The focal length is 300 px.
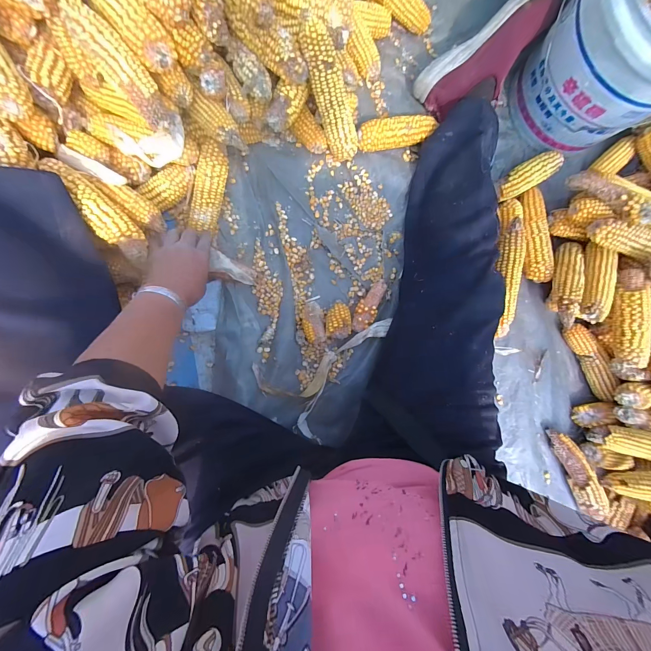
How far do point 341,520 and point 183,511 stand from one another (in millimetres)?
136

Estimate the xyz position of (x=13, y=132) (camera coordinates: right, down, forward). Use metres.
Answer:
(-0.389, -0.240, 0.375)

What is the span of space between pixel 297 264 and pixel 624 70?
1.803ft

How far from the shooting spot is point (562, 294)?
1.833 feet

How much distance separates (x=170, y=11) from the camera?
0.373 metres

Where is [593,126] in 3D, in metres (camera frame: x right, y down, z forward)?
(0.460, -0.342, 0.518)

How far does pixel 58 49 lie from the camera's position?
38.9cm

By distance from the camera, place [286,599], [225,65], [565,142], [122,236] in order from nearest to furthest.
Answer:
[286,599], [122,236], [225,65], [565,142]

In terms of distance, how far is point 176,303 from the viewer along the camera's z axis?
38.1cm

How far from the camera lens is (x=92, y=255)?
0.391 meters

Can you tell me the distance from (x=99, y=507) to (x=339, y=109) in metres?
0.564

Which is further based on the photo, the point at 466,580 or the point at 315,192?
the point at 315,192

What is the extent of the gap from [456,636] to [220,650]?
0.136 m

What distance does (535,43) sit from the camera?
0.540 metres

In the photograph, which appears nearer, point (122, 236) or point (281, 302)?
point (122, 236)

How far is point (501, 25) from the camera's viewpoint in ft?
1.603

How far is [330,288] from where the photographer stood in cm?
56.8

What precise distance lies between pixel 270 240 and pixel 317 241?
0.291 feet

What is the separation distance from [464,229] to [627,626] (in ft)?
1.507

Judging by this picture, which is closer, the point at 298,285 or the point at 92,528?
the point at 92,528

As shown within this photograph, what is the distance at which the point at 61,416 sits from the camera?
19.7cm

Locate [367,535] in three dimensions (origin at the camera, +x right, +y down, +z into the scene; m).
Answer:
(0.035, 0.177, 0.253)

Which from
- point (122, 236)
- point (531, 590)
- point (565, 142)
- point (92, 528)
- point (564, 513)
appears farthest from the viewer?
point (565, 142)
